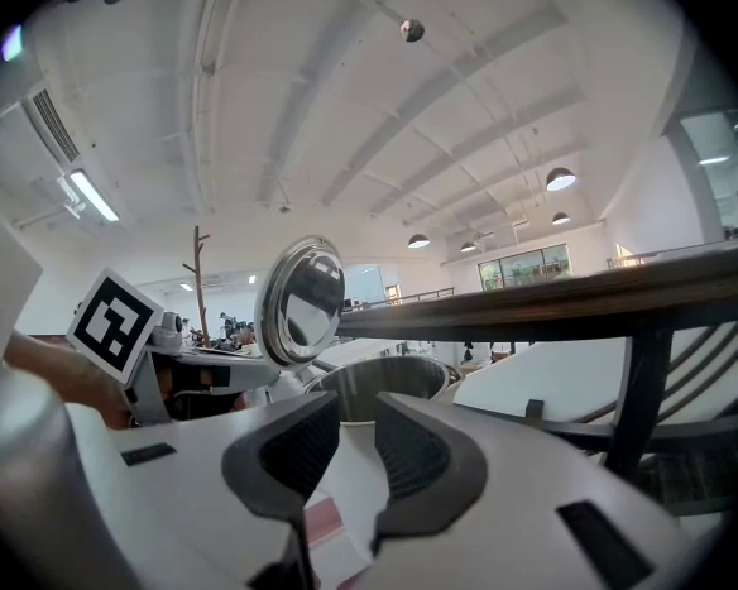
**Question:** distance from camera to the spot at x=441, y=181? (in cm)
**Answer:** 408

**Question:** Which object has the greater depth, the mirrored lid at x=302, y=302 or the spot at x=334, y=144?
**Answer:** spot at x=334, y=144

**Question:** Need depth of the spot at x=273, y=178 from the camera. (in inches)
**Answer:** 122

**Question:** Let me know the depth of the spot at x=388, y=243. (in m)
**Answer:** 5.37

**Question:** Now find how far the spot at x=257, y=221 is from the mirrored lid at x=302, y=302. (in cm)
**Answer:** 451

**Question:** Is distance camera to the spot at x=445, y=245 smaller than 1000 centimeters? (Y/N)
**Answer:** Y.

